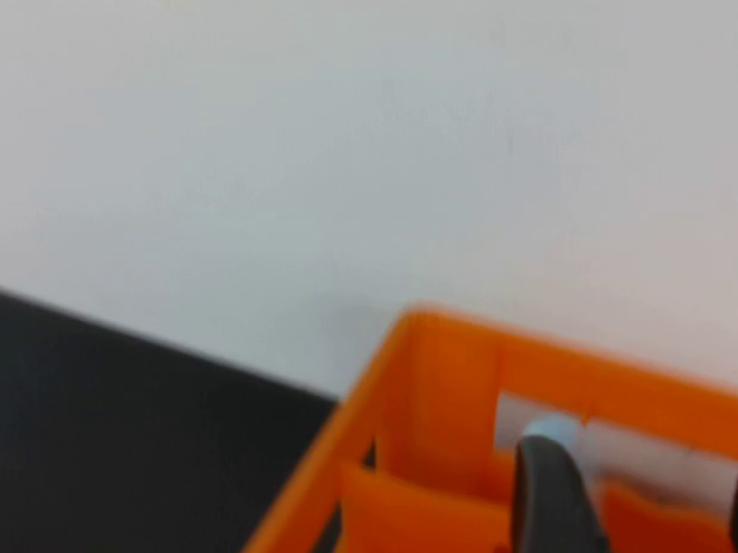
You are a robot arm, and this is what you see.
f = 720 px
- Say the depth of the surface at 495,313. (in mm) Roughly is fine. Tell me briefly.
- Approximately 346 mm.
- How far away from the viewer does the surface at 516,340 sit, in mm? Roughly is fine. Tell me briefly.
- Estimated at 305 mm.
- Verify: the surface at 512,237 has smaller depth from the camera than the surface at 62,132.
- yep
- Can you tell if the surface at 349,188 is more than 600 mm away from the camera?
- nope
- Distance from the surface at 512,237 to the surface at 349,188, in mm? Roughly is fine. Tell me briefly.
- approx 79 mm
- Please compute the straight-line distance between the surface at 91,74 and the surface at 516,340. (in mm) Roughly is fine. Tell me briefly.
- Roughly 245 mm.
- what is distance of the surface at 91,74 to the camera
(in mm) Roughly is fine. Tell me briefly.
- Roughly 364 mm.
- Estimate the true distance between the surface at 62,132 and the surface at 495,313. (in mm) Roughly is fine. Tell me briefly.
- 250 mm or so.
